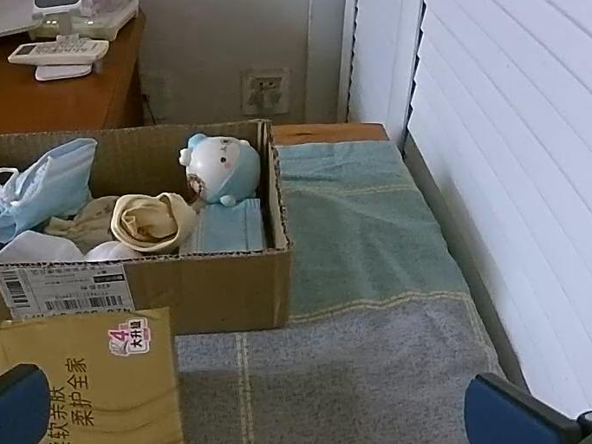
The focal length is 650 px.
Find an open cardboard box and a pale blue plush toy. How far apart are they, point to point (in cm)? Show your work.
Open cardboard box: at (100, 284), depth ≈ 34.8 cm
Pale blue plush toy: at (225, 169), depth ≈ 41.4 cm
Difference across the image ≈ 9.5 cm
Depth difference = 41.4 - 34.8 = 6.6 cm
Total distance = √(difference across the image² + depth difference²) = √(9.5² + 6.6²) = 11.6 cm
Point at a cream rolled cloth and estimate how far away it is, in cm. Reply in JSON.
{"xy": [152, 221], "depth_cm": 37.1}
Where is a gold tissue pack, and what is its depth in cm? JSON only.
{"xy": [100, 421], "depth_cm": 26.6}
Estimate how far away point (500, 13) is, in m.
0.376
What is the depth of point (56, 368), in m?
0.288
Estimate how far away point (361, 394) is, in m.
0.339
